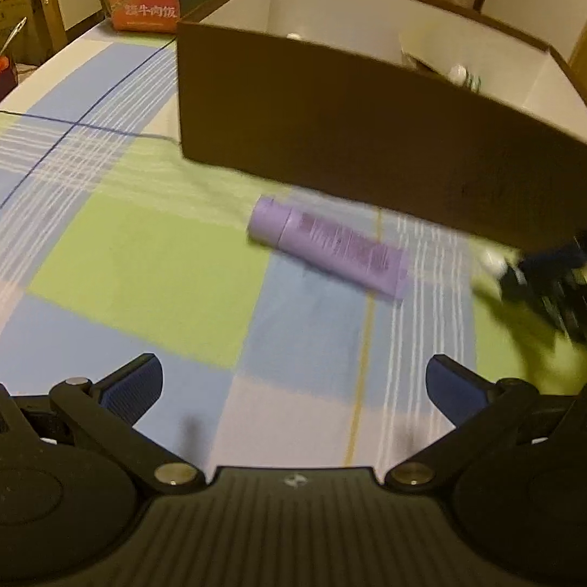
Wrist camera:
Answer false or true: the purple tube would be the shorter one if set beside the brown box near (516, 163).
True.

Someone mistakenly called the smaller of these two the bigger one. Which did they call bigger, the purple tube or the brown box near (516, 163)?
The purple tube.

